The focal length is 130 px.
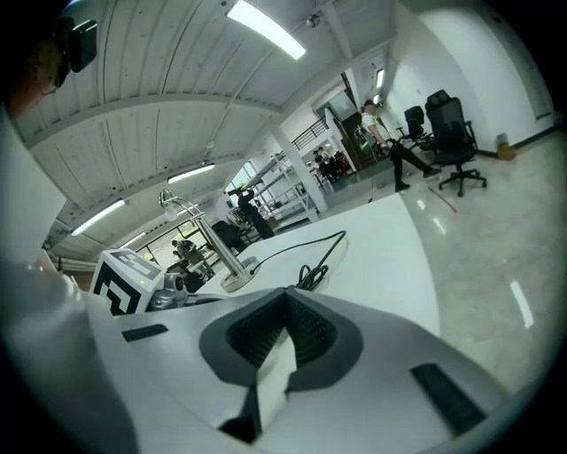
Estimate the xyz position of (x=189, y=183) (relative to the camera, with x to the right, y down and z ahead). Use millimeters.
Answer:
(-2985, -1293, 3576)

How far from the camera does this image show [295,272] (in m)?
0.29

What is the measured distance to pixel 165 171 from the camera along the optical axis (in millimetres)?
2360

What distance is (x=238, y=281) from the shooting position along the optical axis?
0.37 m

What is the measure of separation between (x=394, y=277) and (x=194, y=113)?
287.0 cm

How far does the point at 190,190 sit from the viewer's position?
13.113 ft

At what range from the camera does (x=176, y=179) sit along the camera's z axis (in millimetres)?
2358

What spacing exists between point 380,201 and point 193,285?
6.106 feet

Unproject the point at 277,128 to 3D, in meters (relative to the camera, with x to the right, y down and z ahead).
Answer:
(-0.178, -2.559, 3.070)

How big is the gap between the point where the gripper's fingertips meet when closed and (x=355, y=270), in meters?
0.14

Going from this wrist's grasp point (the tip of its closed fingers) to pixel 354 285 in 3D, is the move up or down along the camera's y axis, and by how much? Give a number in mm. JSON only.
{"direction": "down", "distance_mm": 31}

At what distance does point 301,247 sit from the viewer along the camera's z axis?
377 mm

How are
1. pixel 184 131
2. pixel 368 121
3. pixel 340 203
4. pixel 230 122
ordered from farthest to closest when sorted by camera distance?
pixel 340 203 → pixel 230 122 → pixel 184 131 → pixel 368 121

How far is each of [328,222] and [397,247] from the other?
0.26 m

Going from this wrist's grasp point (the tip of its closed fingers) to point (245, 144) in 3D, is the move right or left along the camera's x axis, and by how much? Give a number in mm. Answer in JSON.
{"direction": "left", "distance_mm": 1180}

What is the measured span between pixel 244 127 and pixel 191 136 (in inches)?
51.04

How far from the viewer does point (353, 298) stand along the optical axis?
149 millimetres

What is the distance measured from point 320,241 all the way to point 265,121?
3.89m

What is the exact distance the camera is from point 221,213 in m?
5.15

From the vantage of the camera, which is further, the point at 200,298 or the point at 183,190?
the point at 183,190

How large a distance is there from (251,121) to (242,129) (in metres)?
0.30

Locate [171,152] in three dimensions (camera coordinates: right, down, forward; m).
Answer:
(-2.274, -1.473, 2.012)

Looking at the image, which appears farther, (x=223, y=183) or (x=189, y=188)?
(x=223, y=183)

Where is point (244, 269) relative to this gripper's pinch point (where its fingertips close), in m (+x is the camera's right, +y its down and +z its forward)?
(-0.124, 0.089, 0.304)

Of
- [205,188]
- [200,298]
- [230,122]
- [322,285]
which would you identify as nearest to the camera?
[200,298]

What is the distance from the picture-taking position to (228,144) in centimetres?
309.5

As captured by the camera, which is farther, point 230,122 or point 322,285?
point 230,122
